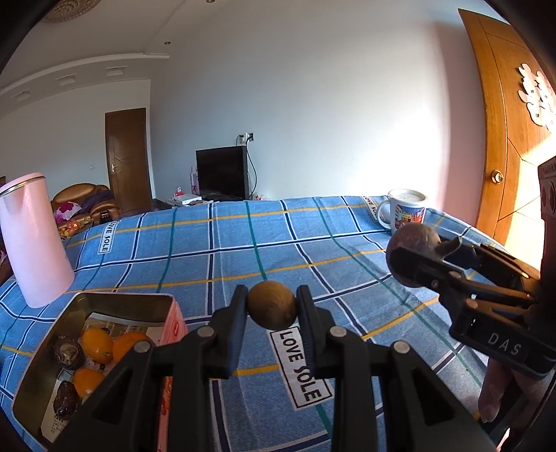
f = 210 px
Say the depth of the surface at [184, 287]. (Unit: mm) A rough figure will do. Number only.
274
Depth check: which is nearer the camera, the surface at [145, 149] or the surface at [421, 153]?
surface at [421, 153]
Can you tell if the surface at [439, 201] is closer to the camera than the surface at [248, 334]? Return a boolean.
False
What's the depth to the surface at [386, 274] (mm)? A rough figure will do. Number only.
285
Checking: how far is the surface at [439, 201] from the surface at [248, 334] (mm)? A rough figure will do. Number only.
1165
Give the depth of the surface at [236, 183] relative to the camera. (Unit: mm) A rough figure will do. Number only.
1677
